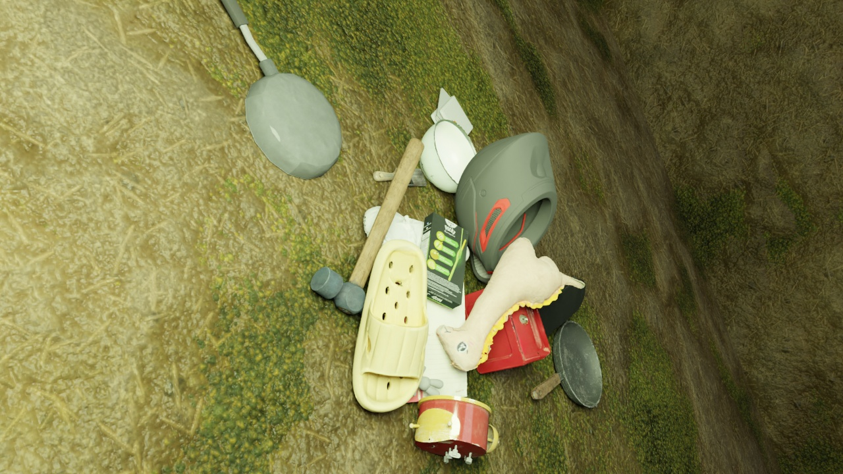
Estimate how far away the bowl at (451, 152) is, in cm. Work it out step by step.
Edge pixels: (459, 125), (429, 182)
True size across the view ≈ 12.9 cm
Apparent size = √((459 - 429)² + (182 - 125)²) = 64 px
Focal length ≈ 600 px
Depth = focal length × true size / apparent size = 600 × 12.9 / 64 = 120.9 cm
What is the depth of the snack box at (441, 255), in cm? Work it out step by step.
Edge pixels: (444, 217), (444, 306)
True size across the view ≈ 14.9 cm
Apparent size = 306 - 217 = 89 px
Depth = focal length × true size / apparent size = 600 × 14.9 / 89 = 100.4 cm
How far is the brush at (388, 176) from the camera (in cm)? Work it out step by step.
Edge pixels: (373, 177), (425, 178)
True size across the view ≈ 9.9 cm
Apparent size = √((425 - 373)² + (178 - 177)²) = 52 px
Depth = focal length × true size / apparent size = 600 × 9.9 / 52 = 114.2 cm
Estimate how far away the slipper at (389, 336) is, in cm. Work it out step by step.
Edge pixels: (404, 240), (381, 412)
True size across the view ≈ 25.6 cm
Apparent size = √((404 - 381)² + (412 - 240)²) = 174 px
Depth = focal length × true size / apparent size = 600 × 25.6 / 174 = 88.3 cm
